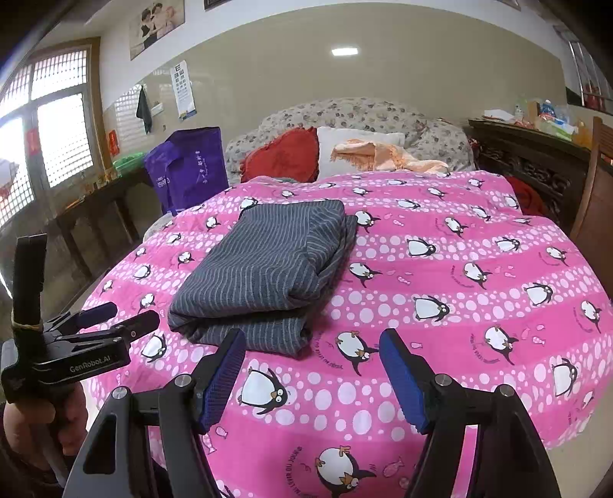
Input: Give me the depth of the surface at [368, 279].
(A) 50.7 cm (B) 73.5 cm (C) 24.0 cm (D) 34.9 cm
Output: D
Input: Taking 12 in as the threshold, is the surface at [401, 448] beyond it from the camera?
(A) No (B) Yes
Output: A
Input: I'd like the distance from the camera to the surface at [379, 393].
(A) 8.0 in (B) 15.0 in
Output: A
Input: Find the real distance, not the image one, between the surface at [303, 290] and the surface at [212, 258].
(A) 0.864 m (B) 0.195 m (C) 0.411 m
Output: B
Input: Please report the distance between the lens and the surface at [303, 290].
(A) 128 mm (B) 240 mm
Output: B
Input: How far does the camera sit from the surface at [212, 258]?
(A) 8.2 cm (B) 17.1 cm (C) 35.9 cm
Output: C
